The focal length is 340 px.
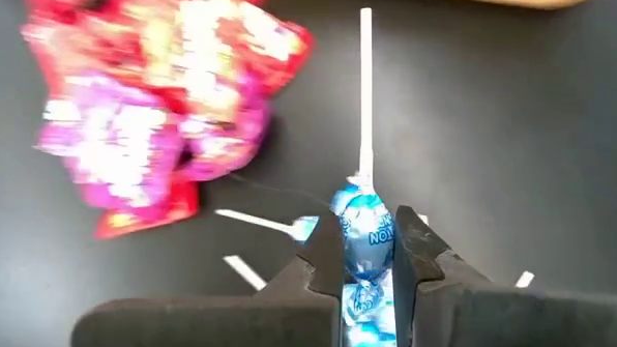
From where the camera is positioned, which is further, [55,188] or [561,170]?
[55,188]

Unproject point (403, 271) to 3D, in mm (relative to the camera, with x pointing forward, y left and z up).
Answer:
(68, -19, -20)

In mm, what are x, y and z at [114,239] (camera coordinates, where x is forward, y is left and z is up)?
(237, 135, -46)

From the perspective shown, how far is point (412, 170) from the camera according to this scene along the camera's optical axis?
0.681 feet

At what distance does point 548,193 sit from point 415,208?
7.8cm

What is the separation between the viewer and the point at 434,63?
21.1 cm

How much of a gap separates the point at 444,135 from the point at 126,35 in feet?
0.68

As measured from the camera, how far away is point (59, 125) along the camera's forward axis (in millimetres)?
237

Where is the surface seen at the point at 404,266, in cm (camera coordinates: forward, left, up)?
(6.9, -2.0, -1.9)

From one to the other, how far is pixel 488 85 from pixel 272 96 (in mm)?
137

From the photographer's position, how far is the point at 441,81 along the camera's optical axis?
210 millimetres

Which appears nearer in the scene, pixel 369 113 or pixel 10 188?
pixel 369 113

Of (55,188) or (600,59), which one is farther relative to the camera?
(55,188)

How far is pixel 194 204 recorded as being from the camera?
22.2cm

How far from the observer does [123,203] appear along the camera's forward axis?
0.701 feet

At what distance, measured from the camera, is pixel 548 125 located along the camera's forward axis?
19.7 centimetres

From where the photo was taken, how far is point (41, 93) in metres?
0.26

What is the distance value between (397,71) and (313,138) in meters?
0.07

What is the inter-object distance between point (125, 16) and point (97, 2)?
2.9cm

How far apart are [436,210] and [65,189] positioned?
257 millimetres

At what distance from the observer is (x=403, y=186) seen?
0.21m
